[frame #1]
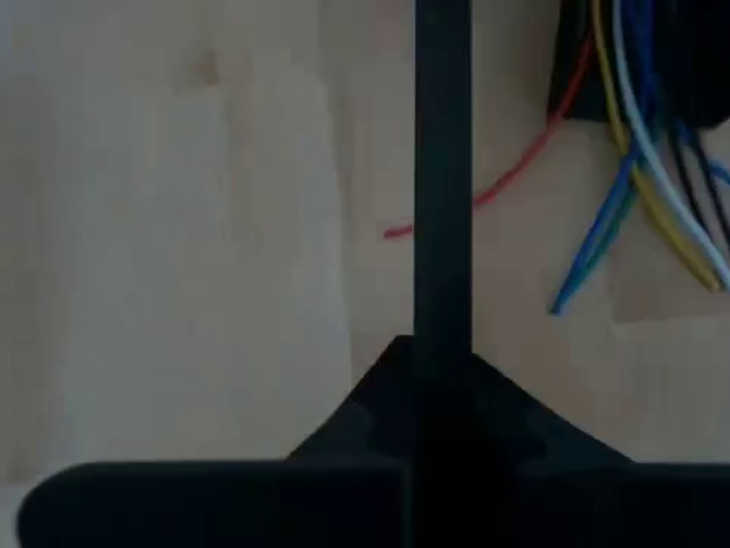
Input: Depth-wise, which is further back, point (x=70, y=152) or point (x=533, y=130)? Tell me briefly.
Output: My answer is point (x=70, y=152).
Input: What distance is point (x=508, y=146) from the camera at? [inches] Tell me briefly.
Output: I'd estimate 6.9 in.
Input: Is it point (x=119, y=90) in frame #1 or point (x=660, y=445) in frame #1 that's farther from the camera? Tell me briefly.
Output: It would be point (x=119, y=90) in frame #1.
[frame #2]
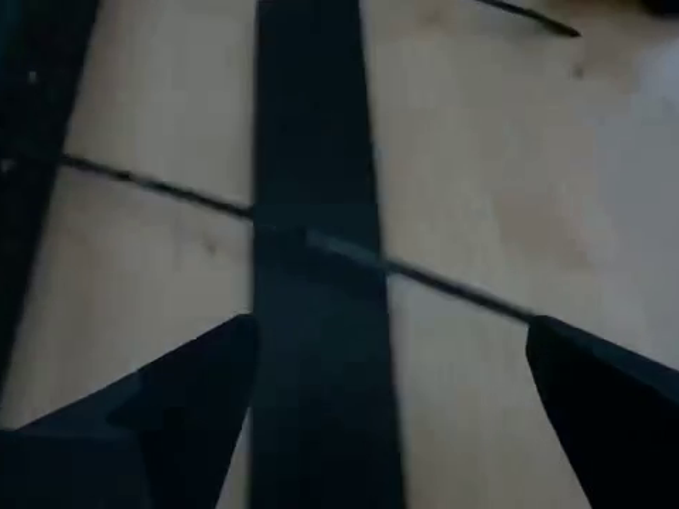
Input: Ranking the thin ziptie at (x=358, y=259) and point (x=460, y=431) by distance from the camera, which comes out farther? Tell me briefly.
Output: My answer is the thin ziptie at (x=358, y=259).
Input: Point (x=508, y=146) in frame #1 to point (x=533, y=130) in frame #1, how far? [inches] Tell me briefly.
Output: Around 0.4 in.
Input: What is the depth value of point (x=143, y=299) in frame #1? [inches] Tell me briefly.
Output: It's about 8.3 in away.
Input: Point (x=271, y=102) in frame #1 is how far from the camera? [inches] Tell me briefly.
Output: Roughly 8.0 in from the viewpoint.
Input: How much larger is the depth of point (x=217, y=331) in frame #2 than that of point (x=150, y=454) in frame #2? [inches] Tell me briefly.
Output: 1.3 in behind.
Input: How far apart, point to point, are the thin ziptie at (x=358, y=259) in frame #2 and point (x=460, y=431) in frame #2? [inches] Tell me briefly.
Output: approx 2.8 in
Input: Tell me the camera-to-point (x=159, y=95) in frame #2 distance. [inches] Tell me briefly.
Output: 8.7 in, roughly.
